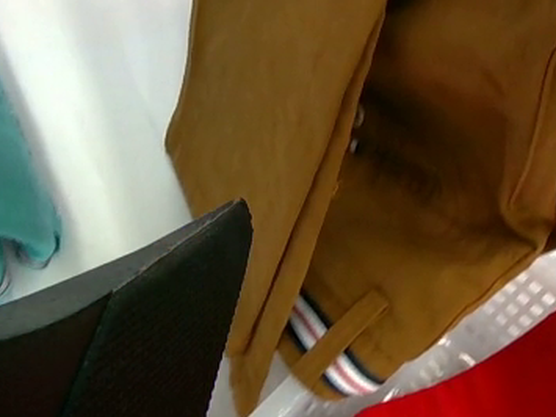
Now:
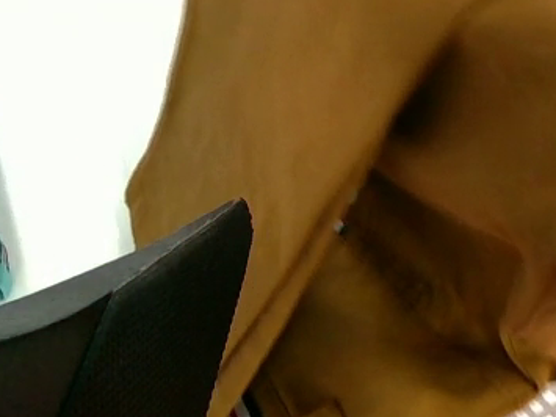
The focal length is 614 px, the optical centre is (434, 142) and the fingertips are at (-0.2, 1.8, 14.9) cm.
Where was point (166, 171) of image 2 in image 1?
[200, 115]
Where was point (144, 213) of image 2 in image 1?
[186, 158]
